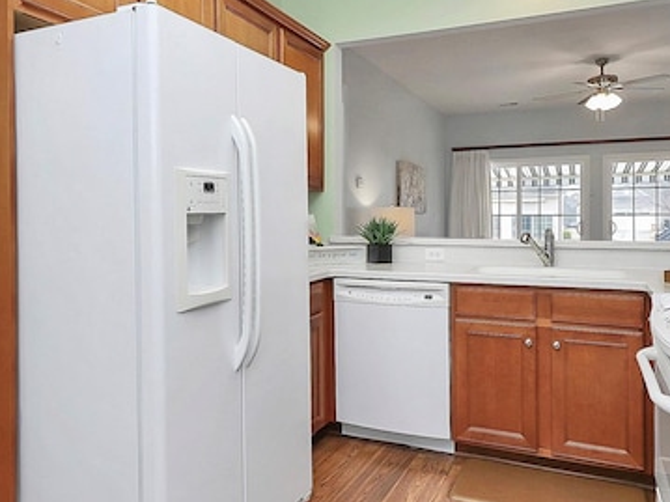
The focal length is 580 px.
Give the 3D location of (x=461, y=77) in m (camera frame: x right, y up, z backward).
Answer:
(1.25, 1.72, -5.66)

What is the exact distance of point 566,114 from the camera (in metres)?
7.04

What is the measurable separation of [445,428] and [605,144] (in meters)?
5.27

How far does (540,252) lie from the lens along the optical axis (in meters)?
3.13

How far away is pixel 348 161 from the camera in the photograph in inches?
176

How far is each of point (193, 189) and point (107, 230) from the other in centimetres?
26

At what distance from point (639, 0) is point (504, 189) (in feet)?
15.0

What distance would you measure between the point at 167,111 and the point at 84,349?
0.70 metres

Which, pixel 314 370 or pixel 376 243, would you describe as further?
pixel 376 243

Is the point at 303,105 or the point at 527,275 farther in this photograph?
the point at 527,275

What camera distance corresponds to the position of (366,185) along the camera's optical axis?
4.89m

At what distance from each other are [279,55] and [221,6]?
0.53m

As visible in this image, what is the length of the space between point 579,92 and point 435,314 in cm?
466

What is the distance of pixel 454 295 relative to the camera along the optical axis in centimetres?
278

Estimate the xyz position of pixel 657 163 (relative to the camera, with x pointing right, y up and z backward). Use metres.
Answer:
(3.68, 1.01, -6.67)

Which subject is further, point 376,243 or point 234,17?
point 376,243

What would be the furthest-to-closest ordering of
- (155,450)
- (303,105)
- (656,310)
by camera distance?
(303,105) > (656,310) > (155,450)

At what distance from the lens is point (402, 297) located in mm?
2869

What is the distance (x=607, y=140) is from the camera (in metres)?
6.84

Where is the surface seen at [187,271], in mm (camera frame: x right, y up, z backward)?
(-419, -56, -1640)

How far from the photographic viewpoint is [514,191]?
732 centimetres

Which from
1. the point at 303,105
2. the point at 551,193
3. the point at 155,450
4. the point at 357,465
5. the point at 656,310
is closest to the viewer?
the point at 155,450

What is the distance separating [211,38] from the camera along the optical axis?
1.72m
